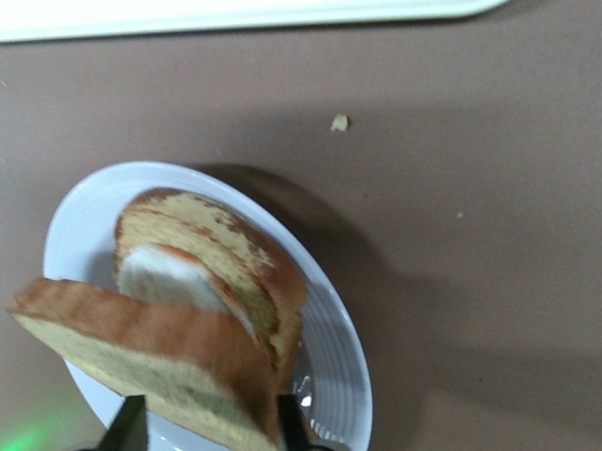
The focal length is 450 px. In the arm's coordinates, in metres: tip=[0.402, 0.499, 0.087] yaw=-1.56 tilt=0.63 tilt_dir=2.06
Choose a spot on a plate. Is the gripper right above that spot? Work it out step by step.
Plate: at (341, 356)
Going straight down, the gripper lands at: (211, 415)
Gap right in the picture ≈ 0.029 m
Gap up in the picture ≈ 0.003 m
Picture right, in the arm's axes = (cos(yaw), sin(yaw)) = (cos(-1.56), sin(-1.56)) = (0.011, -1.000)
Picture up, in the arm's axes = (-sin(yaw), cos(yaw)) = (1.000, 0.011)
Move = gap right · picture right + gap up · picture up = 0.029 · (0.011, -1.000) + 0.003 · (1.000, 0.011) = (0.003, -0.029) m
Target = tip + move = (0.402, 0.499) + (0.003, -0.029) = (0.405, 0.470) m
Length of the move = √(0.003² + (-0.029)²) = 0.029 m
Lined up (within 0.02 m)? 0.029 ≥ 0.02, so no
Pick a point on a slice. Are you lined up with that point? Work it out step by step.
Slice: at (157, 356)
Going straight down, the gripper lands at: (211, 415)
Gap right in the picture ≈ -0.009 m
Gap up in the picture ≈ 0.033 m
Picture right, in the arm's axes = (cos(yaw), sin(yaw)) = (cos(-1.56), sin(-1.56)) = (0.011, -1.000)
Picture up, in the arm's axes = (-sin(yaw), cos(yaw)) = (1.000, 0.011)
Move = gap right · picture right + gap up · picture up = -0.009 · (0.011, -1.000) + 0.033 · (1.000, 0.011) = (0.033, 0.009) m
Target = tip + move = (0.402, 0.499) + (0.033, 0.009) = (0.435, 0.508) m
Length of the move = √(0.033² + 0.009²) = 0.034 m
Lined up (within 0.02 m)? 0.034 ≥ 0.02, so no
